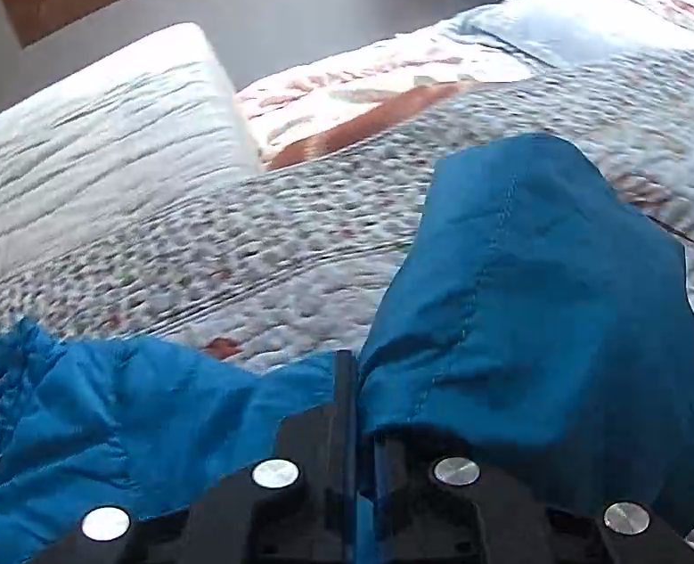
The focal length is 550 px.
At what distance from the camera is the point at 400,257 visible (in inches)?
16.31

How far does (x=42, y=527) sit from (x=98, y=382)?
11.0 centimetres

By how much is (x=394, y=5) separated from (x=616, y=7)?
2.944 feet

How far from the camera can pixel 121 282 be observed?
0.446m

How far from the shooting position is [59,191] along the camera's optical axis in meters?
0.614

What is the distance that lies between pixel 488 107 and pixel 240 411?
377 mm

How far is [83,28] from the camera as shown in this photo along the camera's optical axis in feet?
4.955

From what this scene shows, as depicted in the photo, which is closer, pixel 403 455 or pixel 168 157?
pixel 403 455

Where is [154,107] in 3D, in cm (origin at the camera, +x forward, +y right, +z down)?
(71.7, -27.7, -24.4)

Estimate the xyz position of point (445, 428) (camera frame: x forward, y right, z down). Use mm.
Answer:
(91, 17, 25)

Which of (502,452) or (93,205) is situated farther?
(93,205)

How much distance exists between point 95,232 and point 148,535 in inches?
20.05

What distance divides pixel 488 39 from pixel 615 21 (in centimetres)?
33.9

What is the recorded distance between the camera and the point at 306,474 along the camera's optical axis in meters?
0.084

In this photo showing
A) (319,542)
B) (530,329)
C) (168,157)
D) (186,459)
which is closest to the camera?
(319,542)

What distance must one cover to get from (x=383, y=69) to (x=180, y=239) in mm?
960

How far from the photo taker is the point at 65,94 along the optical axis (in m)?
0.895

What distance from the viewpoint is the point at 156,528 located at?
0.073 meters

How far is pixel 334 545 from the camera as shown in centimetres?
7.1

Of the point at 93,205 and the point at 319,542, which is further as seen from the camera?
the point at 93,205

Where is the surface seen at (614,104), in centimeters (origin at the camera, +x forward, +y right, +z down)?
(45.3, 25.3, -16.3)

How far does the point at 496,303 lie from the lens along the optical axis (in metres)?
0.109

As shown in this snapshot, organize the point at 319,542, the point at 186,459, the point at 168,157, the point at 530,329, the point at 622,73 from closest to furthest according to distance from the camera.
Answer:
the point at 319,542 → the point at 530,329 → the point at 186,459 → the point at 622,73 → the point at 168,157
